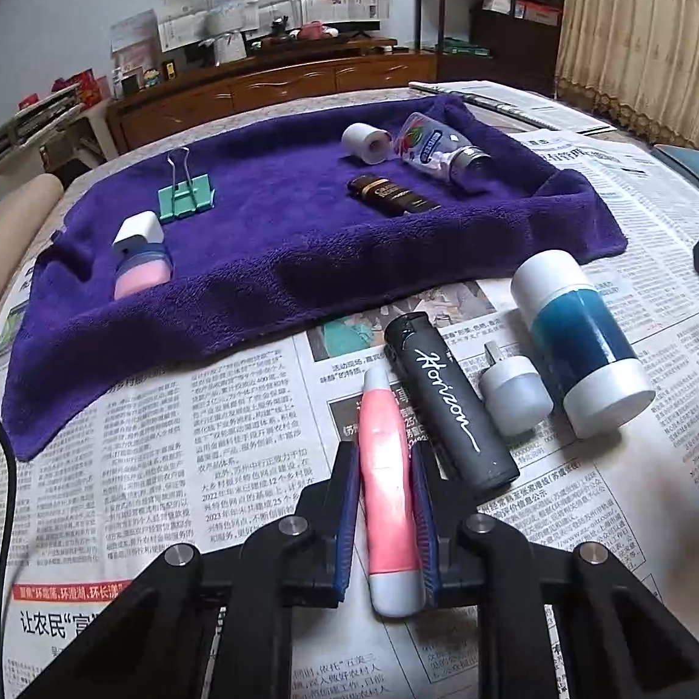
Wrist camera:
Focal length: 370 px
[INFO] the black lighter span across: 1 inch
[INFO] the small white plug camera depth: 5 inches
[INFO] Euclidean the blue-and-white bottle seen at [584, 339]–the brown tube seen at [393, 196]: 6 inches
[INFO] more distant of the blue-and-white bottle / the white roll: the white roll
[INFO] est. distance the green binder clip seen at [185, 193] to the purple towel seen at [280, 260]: 6 inches
